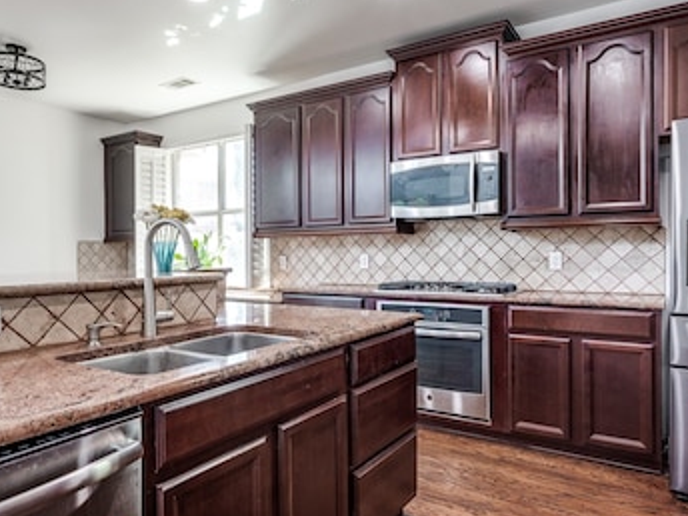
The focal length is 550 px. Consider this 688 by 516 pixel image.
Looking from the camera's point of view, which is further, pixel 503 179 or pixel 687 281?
pixel 503 179

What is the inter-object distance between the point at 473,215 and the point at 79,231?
409 cm

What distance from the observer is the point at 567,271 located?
3636mm

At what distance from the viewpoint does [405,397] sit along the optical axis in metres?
2.32

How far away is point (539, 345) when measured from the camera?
3.18 m

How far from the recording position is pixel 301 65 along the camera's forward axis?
4292 millimetres

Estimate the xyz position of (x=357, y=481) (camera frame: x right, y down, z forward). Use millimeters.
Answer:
(38, 781, 1939)

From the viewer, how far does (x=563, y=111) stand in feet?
10.7

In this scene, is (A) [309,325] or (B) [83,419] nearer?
(B) [83,419]

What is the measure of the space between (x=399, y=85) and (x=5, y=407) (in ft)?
11.0

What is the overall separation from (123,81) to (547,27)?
329 centimetres

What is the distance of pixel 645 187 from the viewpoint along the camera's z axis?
3.06 meters

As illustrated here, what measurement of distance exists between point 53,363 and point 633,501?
2.61m

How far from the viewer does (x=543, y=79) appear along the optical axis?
10.9 feet

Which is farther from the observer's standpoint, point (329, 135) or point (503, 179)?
point (329, 135)

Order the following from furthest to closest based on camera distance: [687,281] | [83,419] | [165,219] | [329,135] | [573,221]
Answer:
[329,135] → [573,221] → [687,281] → [165,219] → [83,419]

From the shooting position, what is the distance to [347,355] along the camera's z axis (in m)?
1.90

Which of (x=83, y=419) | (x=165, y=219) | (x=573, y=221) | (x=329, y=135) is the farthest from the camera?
(x=329, y=135)

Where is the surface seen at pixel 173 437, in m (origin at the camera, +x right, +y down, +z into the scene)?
(-0.39, 0.40, 1.21)

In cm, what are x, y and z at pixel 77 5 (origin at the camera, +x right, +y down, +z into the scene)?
(-158, -149, 311)

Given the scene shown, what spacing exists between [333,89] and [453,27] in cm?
95

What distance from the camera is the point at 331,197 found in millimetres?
4159

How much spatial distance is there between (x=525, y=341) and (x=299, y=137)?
2.27 metres
